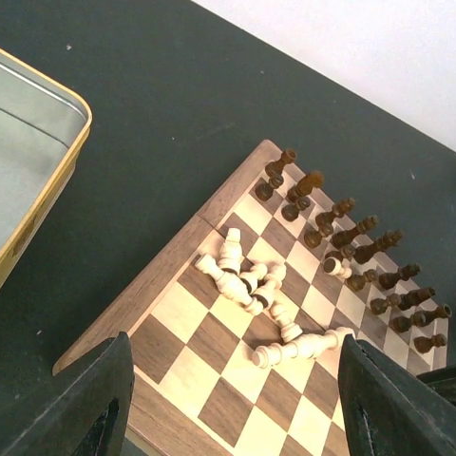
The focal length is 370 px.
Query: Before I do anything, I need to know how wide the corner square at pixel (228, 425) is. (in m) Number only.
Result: 0.029
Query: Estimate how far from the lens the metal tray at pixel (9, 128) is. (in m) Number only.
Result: 0.261
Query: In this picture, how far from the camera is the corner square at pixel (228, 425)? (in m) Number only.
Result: 0.228
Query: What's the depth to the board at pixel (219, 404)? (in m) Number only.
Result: 0.231
